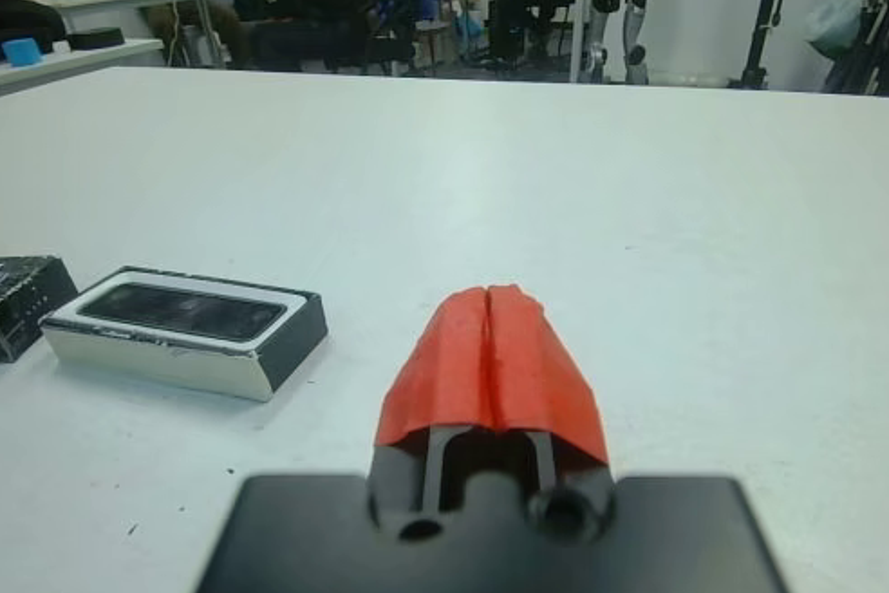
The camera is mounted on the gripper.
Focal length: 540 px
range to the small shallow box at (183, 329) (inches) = 8
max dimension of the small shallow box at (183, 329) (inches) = 4
